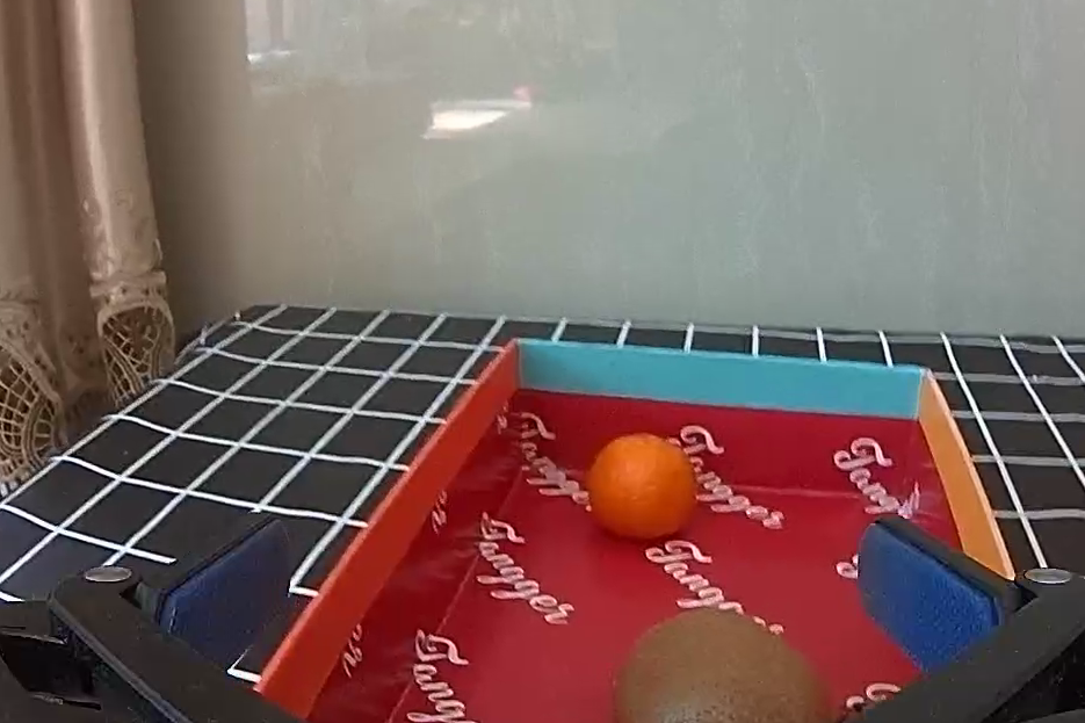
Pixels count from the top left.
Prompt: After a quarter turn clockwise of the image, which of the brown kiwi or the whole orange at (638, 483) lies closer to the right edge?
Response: the whole orange

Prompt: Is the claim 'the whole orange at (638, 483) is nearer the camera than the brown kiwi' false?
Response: yes

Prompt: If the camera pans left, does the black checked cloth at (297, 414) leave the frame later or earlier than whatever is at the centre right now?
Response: later

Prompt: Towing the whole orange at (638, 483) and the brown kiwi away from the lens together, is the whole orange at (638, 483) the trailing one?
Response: no

